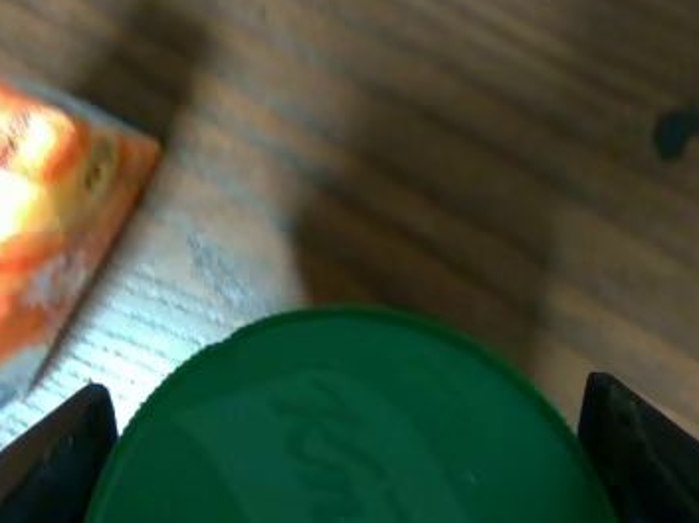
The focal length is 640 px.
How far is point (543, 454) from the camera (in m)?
0.080
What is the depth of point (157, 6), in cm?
15.5
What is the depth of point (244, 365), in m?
0.081
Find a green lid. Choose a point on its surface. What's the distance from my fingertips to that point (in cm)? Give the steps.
Where the fingertips would meet: at (337, 441), depth ≈ 9.5 cm
Green lid: at (341, 442), depth ≈ 7.7 cm
Forward = object depth − fingertip depth = 7.7 − 9.5 = -1.8 cm
Right of the fingertips ≈ 0.1 cm
Down from the fingertips ≈ -0.6 cm
Total distance = √(forward² + right² + down²) = √((-1.8)² + 0.1² + (-0.6)²) = 1.9 cm
